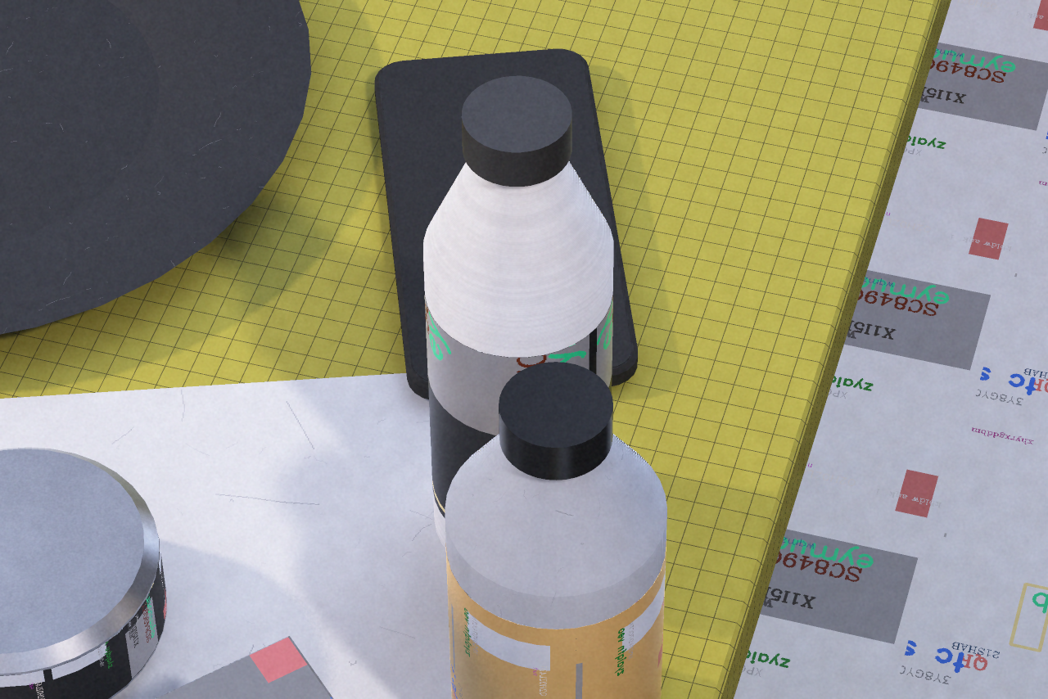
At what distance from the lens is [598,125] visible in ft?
3.85

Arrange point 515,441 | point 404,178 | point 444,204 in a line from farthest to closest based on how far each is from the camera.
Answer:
point 404,178, point 444,204, point 515,441

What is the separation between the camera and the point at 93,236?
1.14 metres

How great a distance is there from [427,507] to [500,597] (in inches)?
5.70

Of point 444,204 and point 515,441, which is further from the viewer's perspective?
point 444,204

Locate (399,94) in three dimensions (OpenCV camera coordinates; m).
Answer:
(-0.042, -0.087, 1.181)

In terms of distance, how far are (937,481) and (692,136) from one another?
111.6 cm

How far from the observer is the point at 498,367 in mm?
977

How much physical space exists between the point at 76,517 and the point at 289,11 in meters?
0.25

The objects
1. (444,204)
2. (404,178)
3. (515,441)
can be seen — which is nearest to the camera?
(515,441)

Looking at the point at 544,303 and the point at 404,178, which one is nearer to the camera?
the point at 544,303

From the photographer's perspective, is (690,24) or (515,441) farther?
(690,24)

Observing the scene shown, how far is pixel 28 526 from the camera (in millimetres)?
1019

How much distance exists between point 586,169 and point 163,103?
0.15m

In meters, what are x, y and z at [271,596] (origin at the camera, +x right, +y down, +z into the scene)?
(-0.076, 0.074, 1.046)

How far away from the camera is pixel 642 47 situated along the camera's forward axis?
1209mm

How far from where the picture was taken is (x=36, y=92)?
119.0 cm

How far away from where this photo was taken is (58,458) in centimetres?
103.7

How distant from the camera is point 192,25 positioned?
1.21 metres

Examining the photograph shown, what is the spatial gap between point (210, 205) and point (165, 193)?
1.8 centimetres

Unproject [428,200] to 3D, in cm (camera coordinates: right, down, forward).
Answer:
(-3.1, -4.9, 114.7)

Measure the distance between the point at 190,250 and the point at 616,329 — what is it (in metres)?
0.14

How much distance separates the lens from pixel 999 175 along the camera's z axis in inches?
96.58
